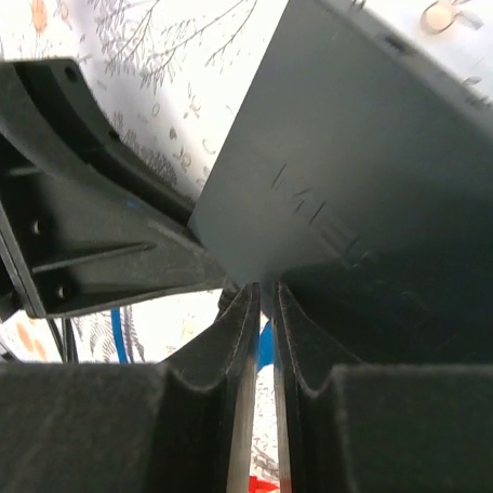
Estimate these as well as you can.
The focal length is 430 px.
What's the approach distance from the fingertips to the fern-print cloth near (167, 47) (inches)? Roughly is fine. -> Around 4 inches forward.
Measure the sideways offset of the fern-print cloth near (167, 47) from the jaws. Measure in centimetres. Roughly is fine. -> Estimate: 4 centimetres left.
